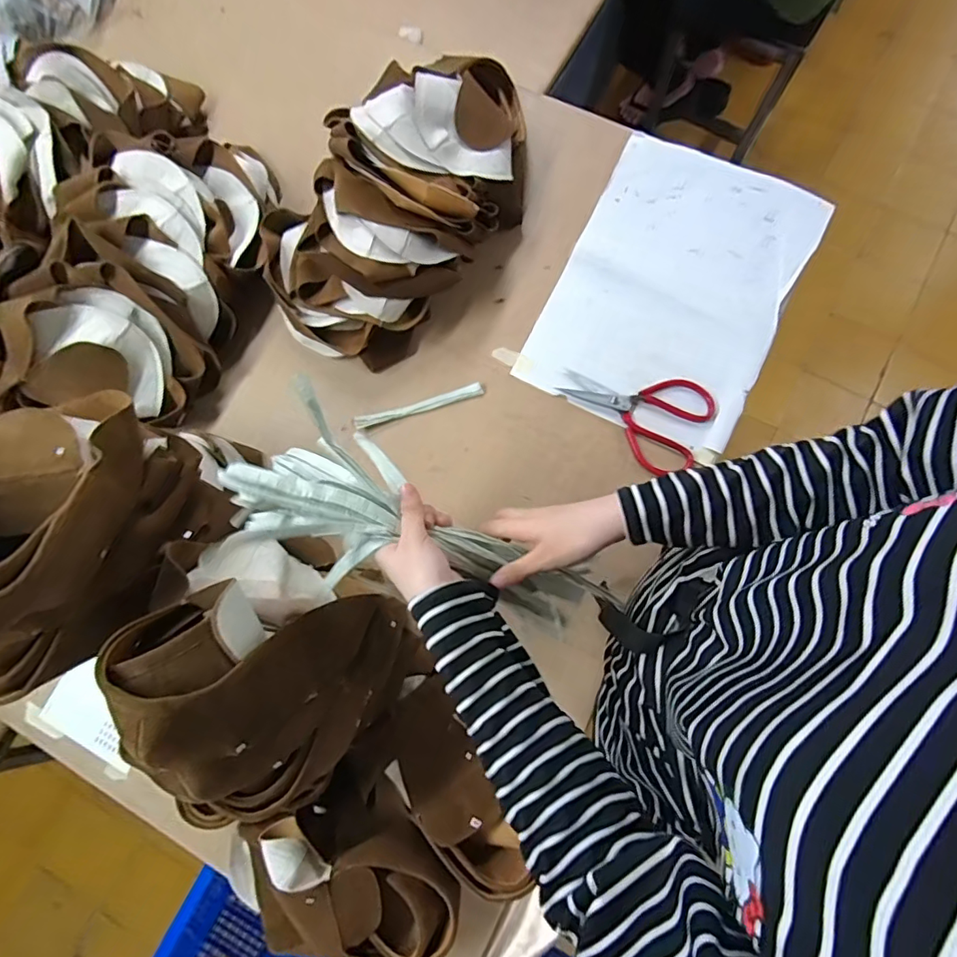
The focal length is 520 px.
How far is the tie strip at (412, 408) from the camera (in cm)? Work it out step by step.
Opposite edges: (353, 426), (484, 388)
Real size ≈ 19.5 cm
Size in the image = √((484 − 353)² + (426 − 388)²) = 136 px
Depth = focal length × real size / size in the image = 520 × 19.5 / 136 = 74.6 cm
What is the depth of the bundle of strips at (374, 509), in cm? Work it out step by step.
Opposite edges: (239, 532), (613, 595)
Real size ≈ 35.1 cm
Size in the image = √((613 − 239)² + (595 − 532)²) = 379 px
Depth = focal length × real size / size in the image = 520 × 35.1 / 379 = 48.2 cm
